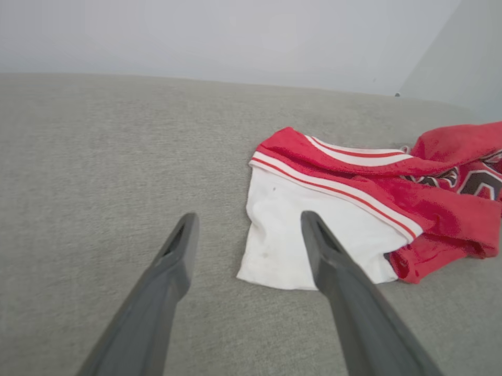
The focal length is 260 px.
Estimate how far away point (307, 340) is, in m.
0.172
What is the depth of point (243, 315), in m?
0.170
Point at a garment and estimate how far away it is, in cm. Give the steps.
Location: (362, 204)
Endpoints: (387, 149), (390, 281)
Size in pixels = √((390 - 387)² + (281 - 149)²) = 132 px
Physical size ≈ 12.8 cm
Distance from the camera = focal length · physical size / size in pixels = 260 · 12.8 / 132 = 25.2 cm
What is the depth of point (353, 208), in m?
0.231
